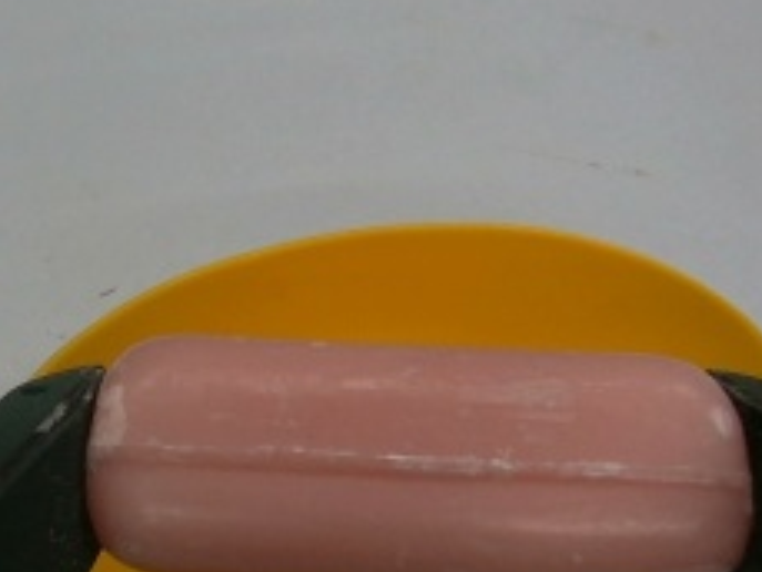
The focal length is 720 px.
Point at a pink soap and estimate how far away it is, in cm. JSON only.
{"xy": [341, 467], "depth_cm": 7.5}
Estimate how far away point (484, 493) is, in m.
0.07
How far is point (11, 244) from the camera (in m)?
0.19
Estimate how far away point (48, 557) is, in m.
0.07
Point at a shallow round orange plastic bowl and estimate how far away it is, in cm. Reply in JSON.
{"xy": [410, 284], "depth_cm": 13.4}
